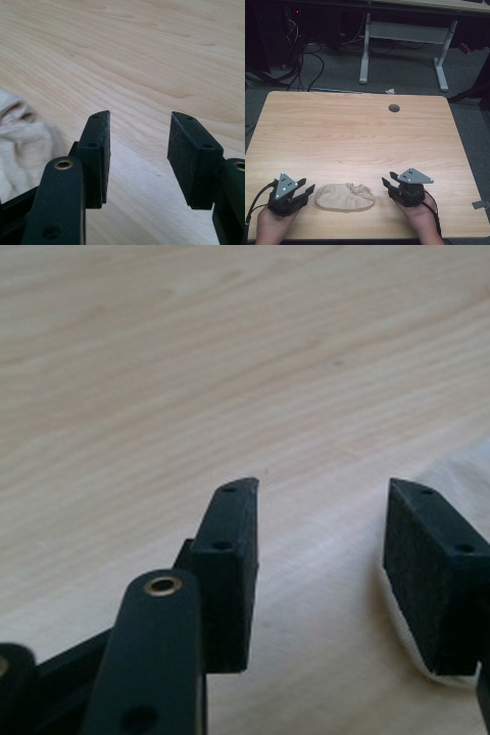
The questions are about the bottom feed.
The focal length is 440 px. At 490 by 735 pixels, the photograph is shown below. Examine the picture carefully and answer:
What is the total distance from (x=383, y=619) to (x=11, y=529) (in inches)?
5.46

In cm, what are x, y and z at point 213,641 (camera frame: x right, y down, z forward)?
(-0.5, 2.7, 7.9)

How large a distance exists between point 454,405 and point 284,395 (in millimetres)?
82

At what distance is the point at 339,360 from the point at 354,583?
5.06 inches

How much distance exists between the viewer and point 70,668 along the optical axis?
0.216 ft

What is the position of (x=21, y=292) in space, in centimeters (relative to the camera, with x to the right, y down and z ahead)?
(-13.7, -12.1, 28.3)

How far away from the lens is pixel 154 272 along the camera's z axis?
0.296 m

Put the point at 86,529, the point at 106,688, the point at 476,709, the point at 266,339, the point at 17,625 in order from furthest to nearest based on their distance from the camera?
the point at 266,339 > the point at 86,529 > the point at 17,625 > the point at 476,709 > the point at 106,688

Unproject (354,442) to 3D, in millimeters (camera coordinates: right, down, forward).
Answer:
(49, -21, 194)

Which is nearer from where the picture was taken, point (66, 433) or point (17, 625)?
point (17, 625)

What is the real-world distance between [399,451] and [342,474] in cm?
2.9

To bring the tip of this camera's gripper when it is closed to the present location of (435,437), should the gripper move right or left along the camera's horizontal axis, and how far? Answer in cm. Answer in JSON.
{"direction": "right", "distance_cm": 6.8}

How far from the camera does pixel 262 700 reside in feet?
0.427

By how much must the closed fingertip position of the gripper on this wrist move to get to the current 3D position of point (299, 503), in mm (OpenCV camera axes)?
(3, -2, 62)

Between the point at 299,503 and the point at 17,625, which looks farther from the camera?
the point at 299,503

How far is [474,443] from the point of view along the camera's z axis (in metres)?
0.186

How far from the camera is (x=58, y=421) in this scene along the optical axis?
20.9cm

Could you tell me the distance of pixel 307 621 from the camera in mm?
144

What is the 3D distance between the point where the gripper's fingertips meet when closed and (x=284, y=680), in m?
0.055

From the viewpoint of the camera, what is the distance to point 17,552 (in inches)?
6.54

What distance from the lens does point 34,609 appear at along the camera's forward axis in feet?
0.499

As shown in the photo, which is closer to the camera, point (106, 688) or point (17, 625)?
point (106, 688)

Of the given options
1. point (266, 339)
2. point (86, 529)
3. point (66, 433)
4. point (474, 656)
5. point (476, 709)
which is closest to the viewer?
point (474, 656)

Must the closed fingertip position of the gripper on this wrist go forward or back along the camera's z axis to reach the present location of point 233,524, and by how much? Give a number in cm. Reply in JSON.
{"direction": "back", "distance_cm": 2.7}

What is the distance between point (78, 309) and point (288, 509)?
0.189 meters

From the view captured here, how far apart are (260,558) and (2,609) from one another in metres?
0.087

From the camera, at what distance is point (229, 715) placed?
12.8cm
